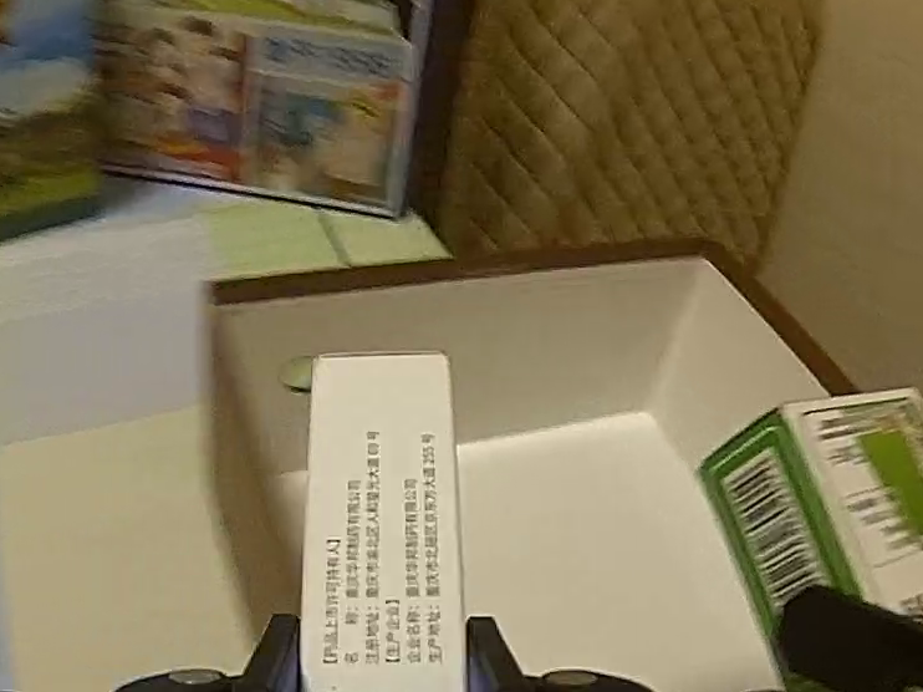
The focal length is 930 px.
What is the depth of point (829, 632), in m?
0.16
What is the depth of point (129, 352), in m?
0.49
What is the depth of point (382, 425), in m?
0.16
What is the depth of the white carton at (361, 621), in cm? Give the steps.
Real span ≈ 2.5 cm
Endpoints: (300, 623), (466, 620)
Apparent span = √((466 - 300)² + (623 - 620)²) = 166 px
Distance from the camera = focal length · real span / apparent span = 930 · 2.5 / 166 = 14.0 cm
